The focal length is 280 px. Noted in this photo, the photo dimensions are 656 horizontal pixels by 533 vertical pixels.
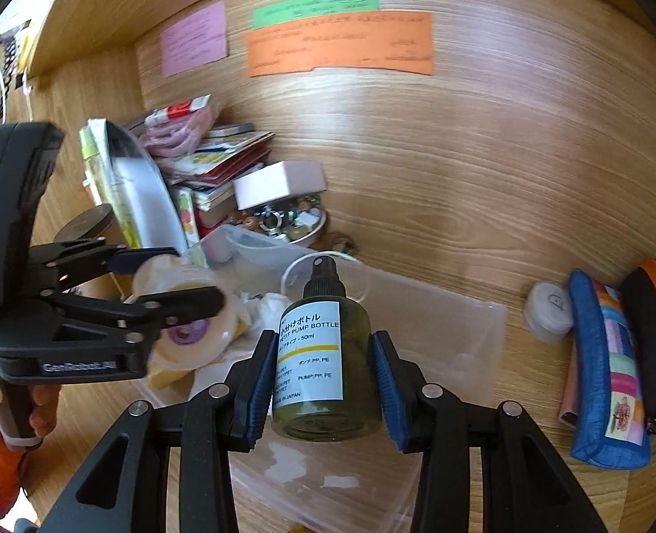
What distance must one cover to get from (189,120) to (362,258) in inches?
10.34

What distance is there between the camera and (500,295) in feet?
0.880

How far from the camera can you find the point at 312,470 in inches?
5.95

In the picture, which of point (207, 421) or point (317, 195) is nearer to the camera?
point (207, 421)

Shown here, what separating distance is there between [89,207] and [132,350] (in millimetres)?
414

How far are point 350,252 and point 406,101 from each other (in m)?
0.183

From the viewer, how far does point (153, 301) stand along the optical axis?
116mm

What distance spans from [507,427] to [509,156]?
0.235m

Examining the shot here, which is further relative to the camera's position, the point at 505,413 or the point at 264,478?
the point at 264,478

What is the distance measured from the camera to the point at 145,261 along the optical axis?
0.170 m

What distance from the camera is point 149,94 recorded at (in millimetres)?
336

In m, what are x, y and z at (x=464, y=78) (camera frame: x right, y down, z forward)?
(0.120, -0.165, 0.178)

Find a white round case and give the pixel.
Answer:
[547,310]

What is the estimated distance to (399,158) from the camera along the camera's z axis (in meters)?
0.254

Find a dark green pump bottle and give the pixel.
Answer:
(322, 368)

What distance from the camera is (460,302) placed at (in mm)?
169

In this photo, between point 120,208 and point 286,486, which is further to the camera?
point 120,208

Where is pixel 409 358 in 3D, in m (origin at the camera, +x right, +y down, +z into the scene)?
(0.069, 0.077, 0.218)

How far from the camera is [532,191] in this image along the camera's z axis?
0.203 meters
